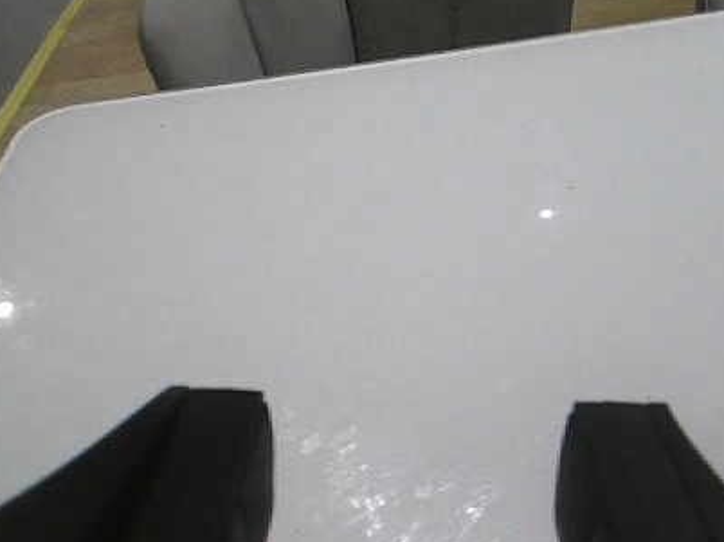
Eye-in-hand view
Query: Depth to pixel (134, 180), please. Round it.
Result: About 74 cm.
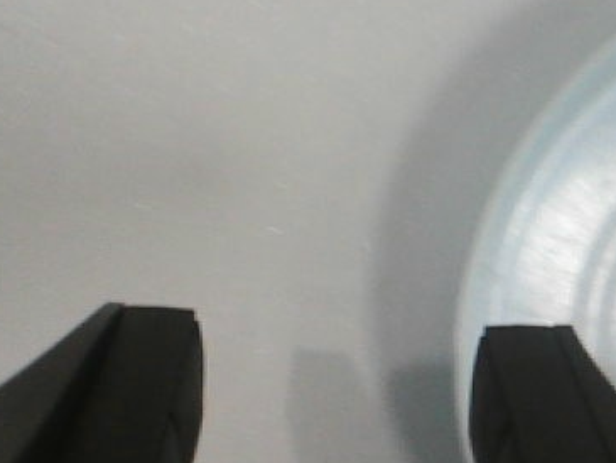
Query: Depth to pixel (333, 340), please. Round it.
Result: About 21 cm.
